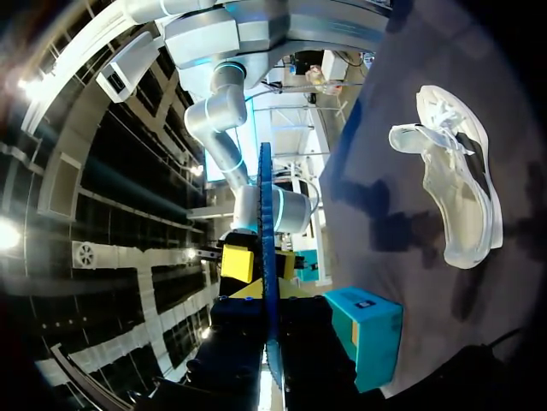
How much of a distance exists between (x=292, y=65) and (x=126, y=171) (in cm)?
410.3

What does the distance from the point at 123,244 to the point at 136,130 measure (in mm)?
2723

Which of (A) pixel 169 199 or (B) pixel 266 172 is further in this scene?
(A) pixel 169 199

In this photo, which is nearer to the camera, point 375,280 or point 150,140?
point 375,280

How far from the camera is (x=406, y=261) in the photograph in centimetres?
34.4

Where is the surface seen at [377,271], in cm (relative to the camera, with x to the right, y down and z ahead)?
(33.9, 19.6, 48.7)

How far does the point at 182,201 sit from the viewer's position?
17.962 feet

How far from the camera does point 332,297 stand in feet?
1.928

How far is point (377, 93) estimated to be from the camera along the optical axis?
360 millimetres

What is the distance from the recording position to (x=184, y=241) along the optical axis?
5561 millimetres

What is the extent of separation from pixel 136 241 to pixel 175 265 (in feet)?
5.809

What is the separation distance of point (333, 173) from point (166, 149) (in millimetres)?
5165

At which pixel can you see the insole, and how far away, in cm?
[266,215], 9.8 cm

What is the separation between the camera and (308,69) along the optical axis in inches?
76.99

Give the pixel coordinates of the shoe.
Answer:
(453, 180)

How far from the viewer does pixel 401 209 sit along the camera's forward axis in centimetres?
36.6

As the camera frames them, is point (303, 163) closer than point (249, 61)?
No

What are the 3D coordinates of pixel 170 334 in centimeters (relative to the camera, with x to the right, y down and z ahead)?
(-310.7, 380.9, 390.9)

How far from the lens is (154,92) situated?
3239 mm
